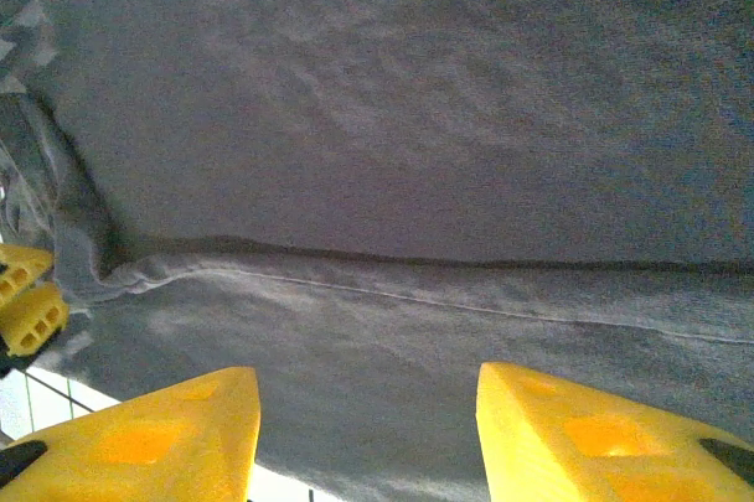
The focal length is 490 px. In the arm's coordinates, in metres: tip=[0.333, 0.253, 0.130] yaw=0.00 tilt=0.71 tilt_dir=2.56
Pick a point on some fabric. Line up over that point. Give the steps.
Fabric: at (289, 135)
Where the gripper would land: (544, 273)
Gap right in the picture ≈ -0.125 m
Gap up in the picture ≈ 0.058 m
Picture right, in the arm's axes = (cos(yaw), sin(yaw)) = (cos(0.00), sin(0.00)) = (1.000, 0.000)
Picture up, in the arm's axes = (-sin(yaw), cos(yaw)) = (0.000, 1.000)
Move = gap right × picture right + gap up × picture up = -0.125 × (1.000, 0.000) + 0.058 × (0.000, 1.000) = (-0.125, 0.058) m
Goal = tip + move = (0.333, 0.253) + (-0.125, 0.058) = (0.208, 0.311) m
Distance to move = √((-0.125)² + 0.058²) = 0.138 m
Lined up already (within 0.02 m)? 0.138 ≥ 0.02, so no
